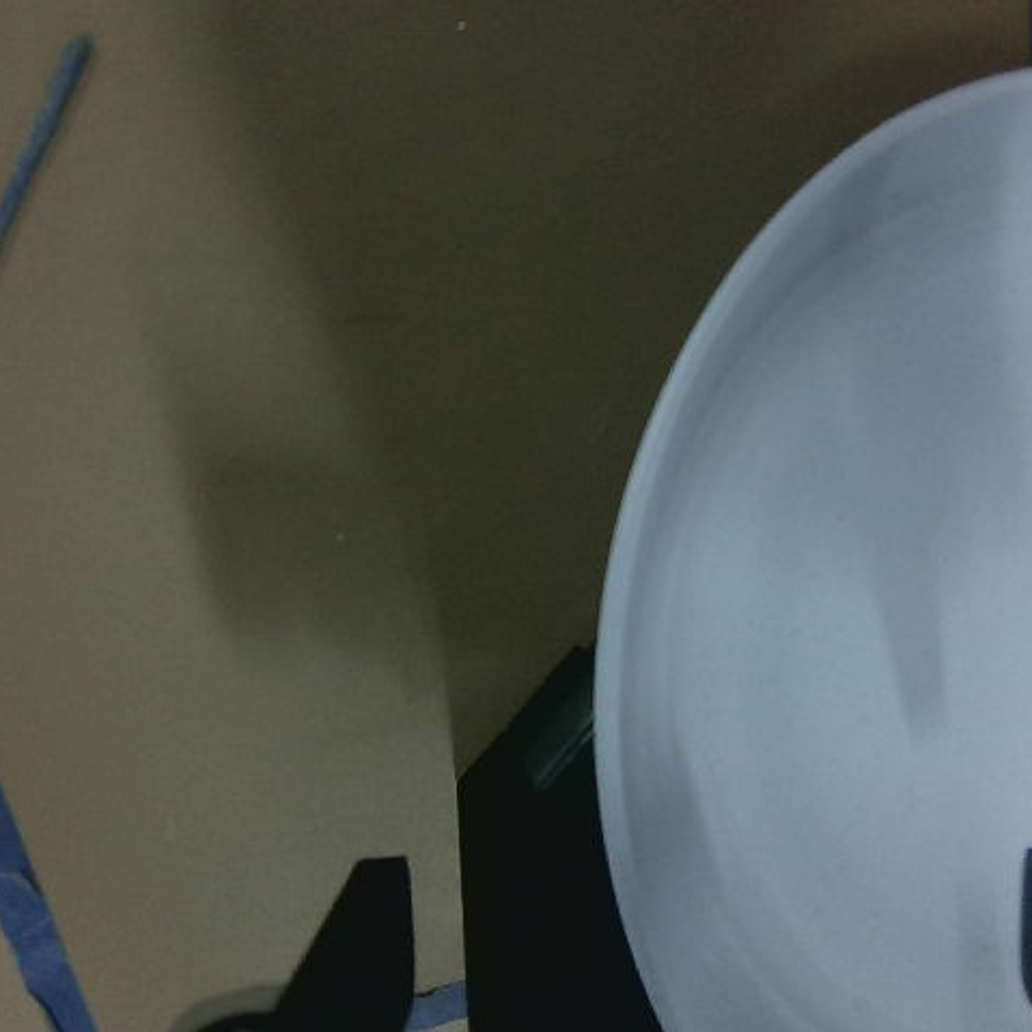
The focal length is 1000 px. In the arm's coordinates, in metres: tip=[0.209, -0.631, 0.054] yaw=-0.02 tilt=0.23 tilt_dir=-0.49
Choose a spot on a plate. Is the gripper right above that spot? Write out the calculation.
Plate: pixel (961, 587)
Going straight down, the gripper lands at: (699, 860)
Error right in the image ~ 0.063 m
Error up in the image ~ 0.033 m
Image right, in the arm's axes = (cos(yaw), sin(yaw)) = (cos(-0.02), sin(-0.02)) = (1.000, -0.020)
Image up, in the arm's axes = (-sin(yaw), cos(yaw)) = (0.020, 1.000)
Move = error right * image right + error up * image up = 0.063 * (1.000, -0.020) + 0.033 * (0.020, 1.000) = (0.064, 0.032) m
New position = tip + move = (0.209, -0.631) + (0.064, 0.032) = (0.273, -0.599) m
Distance to move = sqrt(0.064**2 + 0.032**2) = 0.072 m
Lined up (within 0.02 m)? 0.072 >= 0.02, so no
